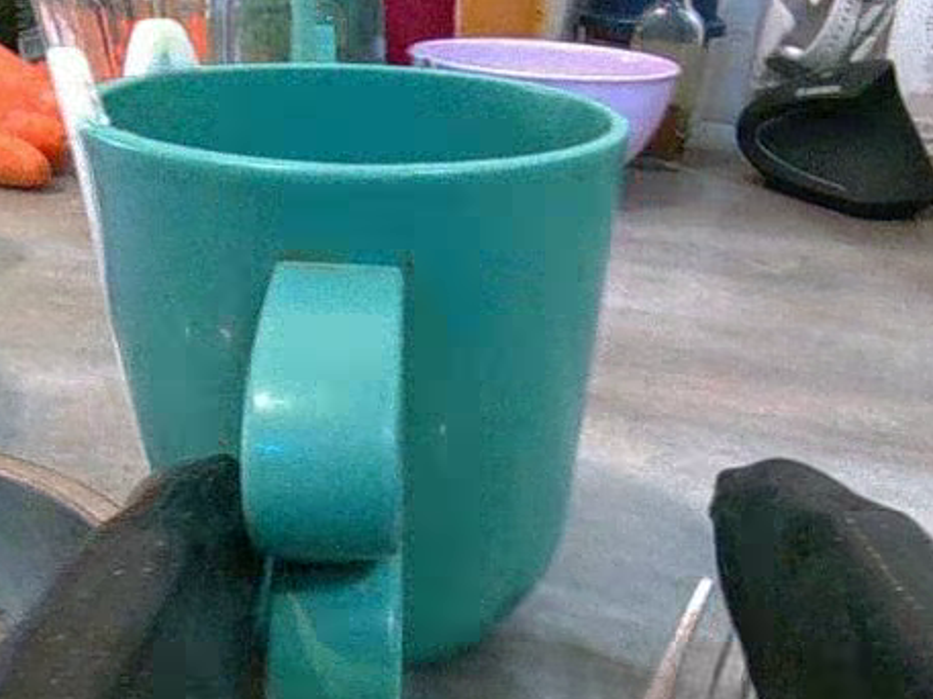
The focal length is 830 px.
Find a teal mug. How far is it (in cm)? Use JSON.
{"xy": [354, 254], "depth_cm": 9.4}
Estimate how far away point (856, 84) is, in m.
0.42
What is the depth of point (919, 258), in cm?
38.0
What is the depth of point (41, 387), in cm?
23.2
